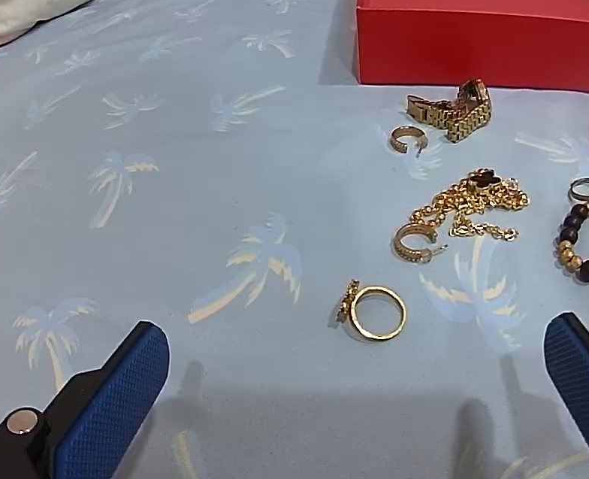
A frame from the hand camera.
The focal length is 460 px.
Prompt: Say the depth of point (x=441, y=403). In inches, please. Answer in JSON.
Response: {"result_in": 5.3}

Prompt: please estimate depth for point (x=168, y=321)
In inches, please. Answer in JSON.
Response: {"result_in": 6.7}

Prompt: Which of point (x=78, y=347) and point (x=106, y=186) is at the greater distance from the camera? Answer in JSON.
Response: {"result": "point (x=106, y=186)"}

